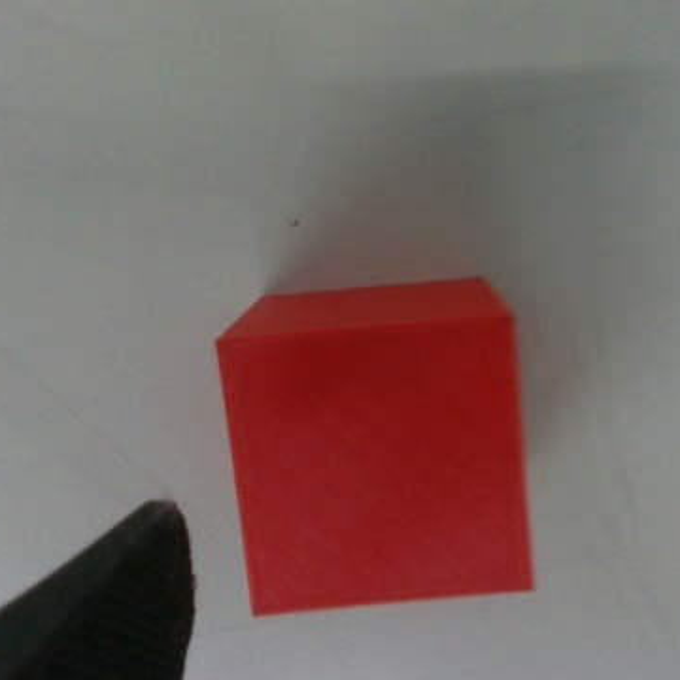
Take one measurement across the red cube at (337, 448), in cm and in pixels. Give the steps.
True span ≈ 4.8 cm
Edge pixels: (232, 458), (522, 431)
Span in the image = √((522 − 232)² + (458 − 431)²) = 291 px
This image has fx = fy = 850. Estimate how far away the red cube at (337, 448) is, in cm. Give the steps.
Depth = focal length × true span ÷ span in the image = 850 × 4.8 ÷ 291 = 14.0 cm
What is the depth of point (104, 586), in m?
0.092
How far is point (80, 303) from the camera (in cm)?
18.0
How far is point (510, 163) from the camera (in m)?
0.177
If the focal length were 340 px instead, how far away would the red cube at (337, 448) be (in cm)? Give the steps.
Depth = focal length × true span ÷ span in the image = 340 × 4.8 ÷ 291 = 5.6 cm
